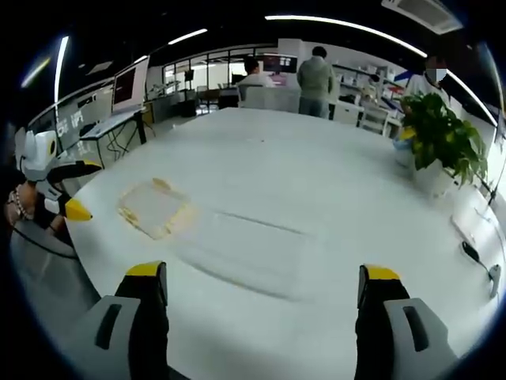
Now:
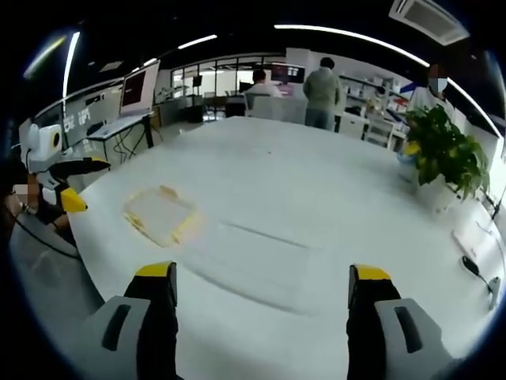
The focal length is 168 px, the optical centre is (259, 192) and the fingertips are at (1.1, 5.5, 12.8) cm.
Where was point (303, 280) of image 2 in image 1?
[301, 268]
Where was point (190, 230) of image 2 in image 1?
[183, 221]
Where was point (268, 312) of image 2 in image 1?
[267, 302]
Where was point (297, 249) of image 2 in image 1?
[294, 236]
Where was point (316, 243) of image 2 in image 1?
[313, 230]
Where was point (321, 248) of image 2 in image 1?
[318, 234]
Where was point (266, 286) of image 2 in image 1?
[264, 275]
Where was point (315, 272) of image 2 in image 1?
[313, 260]
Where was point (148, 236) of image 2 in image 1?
[141, 229]
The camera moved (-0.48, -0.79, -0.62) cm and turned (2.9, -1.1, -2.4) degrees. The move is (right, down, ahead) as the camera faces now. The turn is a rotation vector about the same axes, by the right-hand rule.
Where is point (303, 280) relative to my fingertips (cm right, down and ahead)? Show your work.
Match in image 1: (301, 268)
Lens distortion: too large to triangulate
Depth ≈ 20.1 cm
Right of the camera ≈ 5.9 cm
Down from the camera ≈ 12.0 cm
From the fingertips = (right, down, depth) − fingertips = (5.9, 12.0, 20.1) − (1.1, 5.5, 12.8) = (4.8, 6.5, 7.3) cm
Between the fingers? no
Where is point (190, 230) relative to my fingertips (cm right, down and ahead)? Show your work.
Match in image 1: (183, 221)
Lens distortion: small
With the camera's turn undone = (183, 221) rotated by (-2.9, 1.1, 2.4) degrees = (185, 226)
Shift in x = 185 − 190 = -5 px, too small to triangulate
Depth ≈ 26.4 cm
Right of the camera ≈ -11.8 cm
Down from the camera ≈ 6.4 cm
From the fingertips = (right, down, depth) − fingertips = (-11.8, 6.4, 26.4) − (1.1, 5.5, 12.8) = (-12.9, 0.9, 13.6) cm
Between the fingers? no
